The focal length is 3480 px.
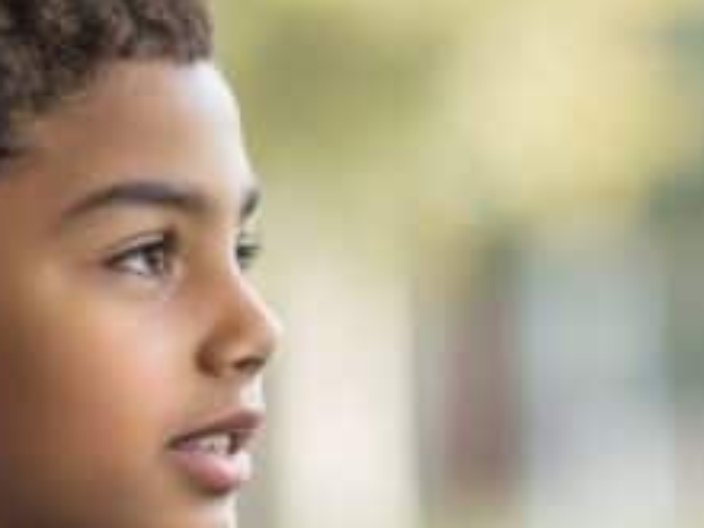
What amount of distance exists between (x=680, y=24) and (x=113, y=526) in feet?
48.8

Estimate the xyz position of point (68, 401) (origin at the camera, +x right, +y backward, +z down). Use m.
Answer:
(-0.14, -1.77, 0.07)

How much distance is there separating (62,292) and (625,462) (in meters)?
17.4

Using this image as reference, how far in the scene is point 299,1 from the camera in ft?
39.4

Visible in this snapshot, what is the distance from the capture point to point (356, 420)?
54.9 feet

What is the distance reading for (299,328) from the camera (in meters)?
15.7

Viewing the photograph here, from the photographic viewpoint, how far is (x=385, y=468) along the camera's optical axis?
17.1 metres

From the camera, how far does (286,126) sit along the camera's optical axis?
12610mm

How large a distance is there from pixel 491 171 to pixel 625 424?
6511mm

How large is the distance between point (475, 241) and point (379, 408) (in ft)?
4.39

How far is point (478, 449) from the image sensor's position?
62.5 feet

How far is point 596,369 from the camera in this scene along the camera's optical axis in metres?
19.1

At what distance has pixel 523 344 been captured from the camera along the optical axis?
19041mm

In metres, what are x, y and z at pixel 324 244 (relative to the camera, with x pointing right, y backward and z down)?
(-0.10, -13.35, -0.07)

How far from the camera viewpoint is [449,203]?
12913 millimetres

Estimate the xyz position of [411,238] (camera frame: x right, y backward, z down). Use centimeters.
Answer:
(23, -1331, -10)
